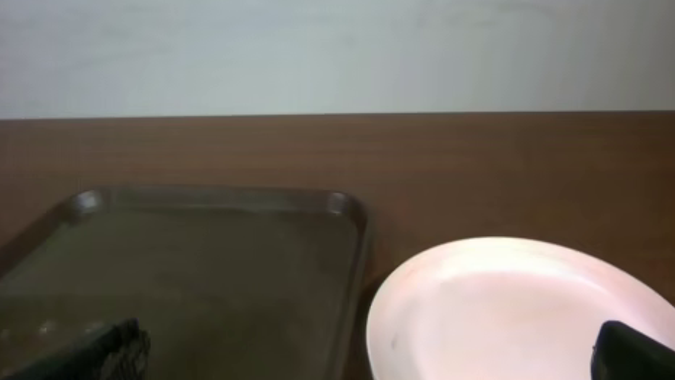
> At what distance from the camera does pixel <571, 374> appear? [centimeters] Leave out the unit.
26.7
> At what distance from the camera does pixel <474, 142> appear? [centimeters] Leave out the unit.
52.5
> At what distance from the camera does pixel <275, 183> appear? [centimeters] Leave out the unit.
48.6
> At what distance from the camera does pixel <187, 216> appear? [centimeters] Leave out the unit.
44.7
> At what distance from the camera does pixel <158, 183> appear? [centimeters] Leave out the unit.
50.6
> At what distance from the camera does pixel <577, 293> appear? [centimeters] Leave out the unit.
31.6
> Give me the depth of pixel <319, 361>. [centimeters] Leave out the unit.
29.7
